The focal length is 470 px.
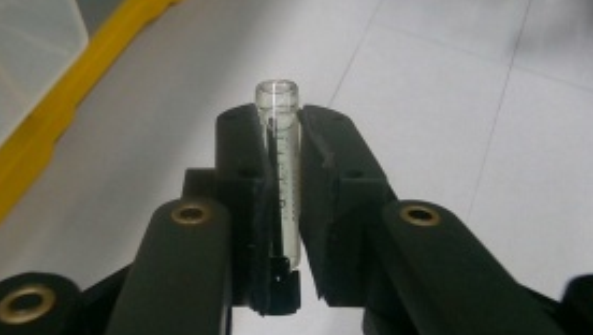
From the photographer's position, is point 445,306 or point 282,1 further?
point 282,1

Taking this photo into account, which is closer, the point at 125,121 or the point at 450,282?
the point at 450,282

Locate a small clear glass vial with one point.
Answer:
(282,166)

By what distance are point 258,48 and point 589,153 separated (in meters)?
0.20

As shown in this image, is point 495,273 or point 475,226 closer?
point 495,273

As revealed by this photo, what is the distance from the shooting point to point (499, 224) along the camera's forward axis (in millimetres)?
253

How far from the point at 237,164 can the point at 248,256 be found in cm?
1.8

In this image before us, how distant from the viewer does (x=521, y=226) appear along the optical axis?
253mm

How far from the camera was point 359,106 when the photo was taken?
28.7 cm

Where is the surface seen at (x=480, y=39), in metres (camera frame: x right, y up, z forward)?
(0.118, 0.083, 0.321)

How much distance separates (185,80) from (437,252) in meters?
0.24

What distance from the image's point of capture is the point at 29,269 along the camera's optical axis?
22.3 cm

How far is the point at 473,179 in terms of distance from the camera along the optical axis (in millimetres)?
266

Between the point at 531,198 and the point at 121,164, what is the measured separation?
225 mm

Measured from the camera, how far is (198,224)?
7.6 centimetres

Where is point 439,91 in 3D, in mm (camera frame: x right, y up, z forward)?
(86, 46, 296)

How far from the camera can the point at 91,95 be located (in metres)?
0.28

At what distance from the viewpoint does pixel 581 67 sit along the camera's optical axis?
31.2cm
